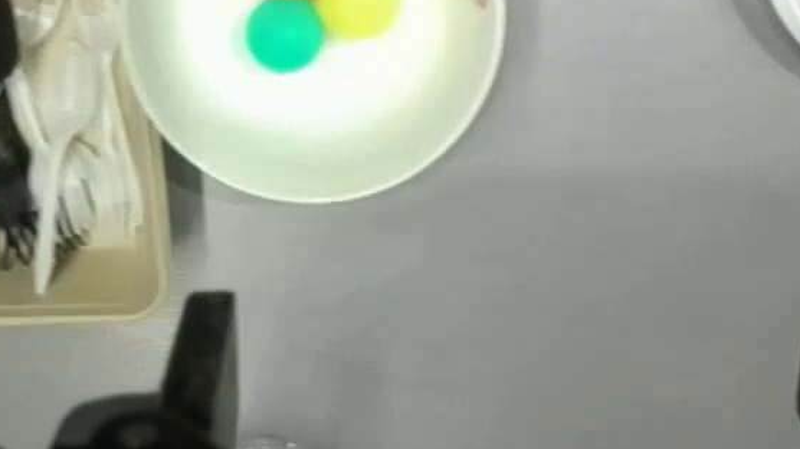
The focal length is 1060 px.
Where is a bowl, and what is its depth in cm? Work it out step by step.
Pixel: (308, 153)
Edges: (120, 15), (505, 15)
Span in the image = 505 - 120 = 385 px
Real span ≈ 18.0 cm
Depth = focal length × real span / span in the image = 1060 × 18.0 / 385 = 49.6 cm
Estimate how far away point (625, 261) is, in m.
0.61
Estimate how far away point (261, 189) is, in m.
0.51
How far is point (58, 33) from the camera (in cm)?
56.3
